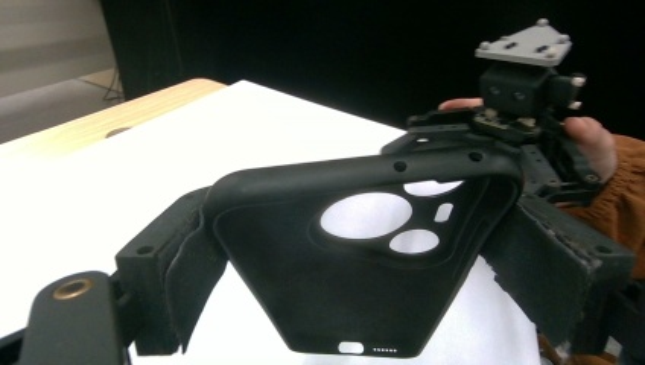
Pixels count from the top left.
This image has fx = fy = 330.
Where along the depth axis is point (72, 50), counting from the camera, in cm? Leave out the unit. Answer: 143.2
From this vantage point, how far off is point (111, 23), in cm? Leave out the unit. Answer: 114.7
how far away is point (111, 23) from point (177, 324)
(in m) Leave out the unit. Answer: 1.416
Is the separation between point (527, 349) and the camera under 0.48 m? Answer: Yes
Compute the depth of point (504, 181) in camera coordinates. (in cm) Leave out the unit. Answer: 7.4
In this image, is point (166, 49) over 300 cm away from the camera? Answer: No
